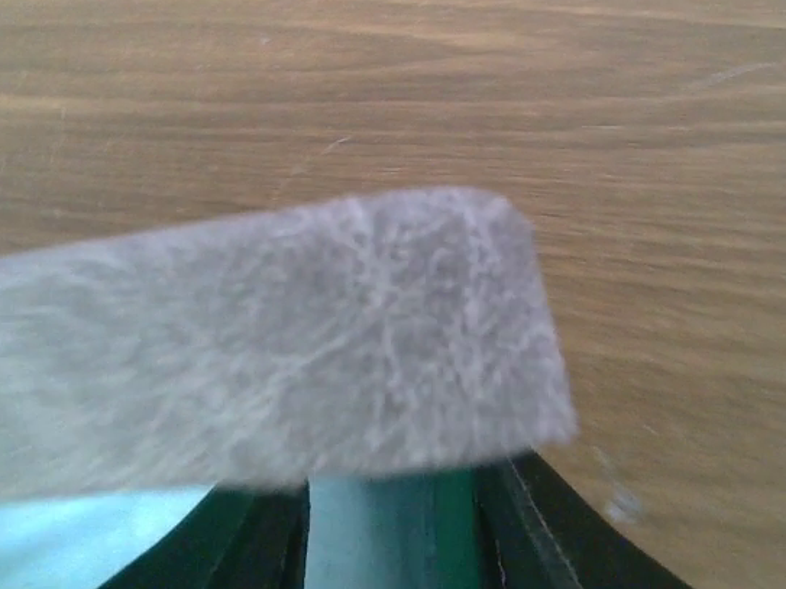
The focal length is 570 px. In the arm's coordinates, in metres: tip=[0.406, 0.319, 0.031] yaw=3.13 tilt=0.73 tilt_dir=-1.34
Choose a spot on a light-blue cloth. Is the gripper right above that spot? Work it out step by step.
Light-blue cloth: at (29, 554)
Going straight down, the gripper lands at: (403, 450)
Error right in the image ≈ -0.083 m
Error up in the image ≈ -0.023 m
Image right, in the arm's axes = (cos(yaw), sin(yaw)) = (cos(3.13), sin(3.13)) = (-1.000, 0.012)
Image up, in the arm's axes = (-sin(yaw), cos(yaw)) = (-0.012, -1.000)
Move = error right * image right + error up * image up = -0.083 * (-1.000, 0.012) + (-0.023) * (-0.012, -1.000) = (0.083, 0.022) m
New position = tip + move = (0.406, 0.319) + (0.083, 0.022) = (0.489, 0.341) m
Distance to move = sqrt(0.083^2 + 0.022^2) = 0.086 m
Lined up (within 0.02 m)? 0.086 >= 0.02, so no
